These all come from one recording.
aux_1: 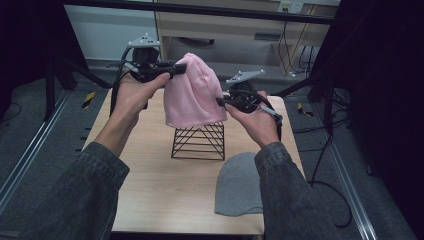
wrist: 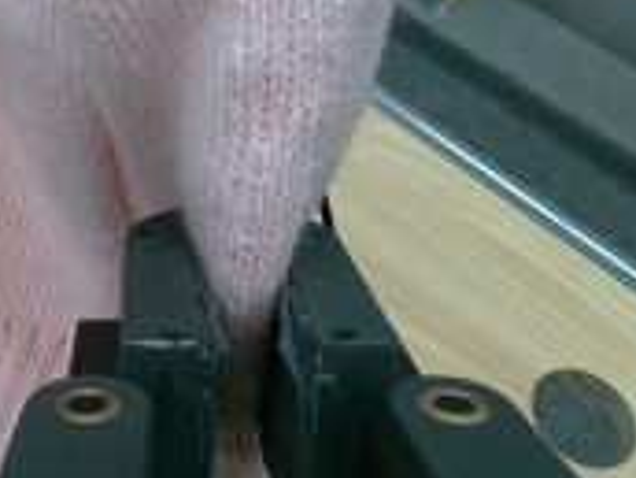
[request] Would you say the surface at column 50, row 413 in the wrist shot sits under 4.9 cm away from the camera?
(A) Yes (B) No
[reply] B
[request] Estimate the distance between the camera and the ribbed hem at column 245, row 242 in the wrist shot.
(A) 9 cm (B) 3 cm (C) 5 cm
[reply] A
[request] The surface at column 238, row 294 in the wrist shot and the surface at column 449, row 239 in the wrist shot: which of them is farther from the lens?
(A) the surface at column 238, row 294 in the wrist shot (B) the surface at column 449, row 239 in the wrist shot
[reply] B
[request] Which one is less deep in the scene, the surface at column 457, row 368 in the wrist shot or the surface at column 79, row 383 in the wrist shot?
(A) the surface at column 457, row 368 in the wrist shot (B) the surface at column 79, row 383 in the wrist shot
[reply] B
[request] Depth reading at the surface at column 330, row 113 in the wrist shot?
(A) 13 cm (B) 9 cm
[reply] B
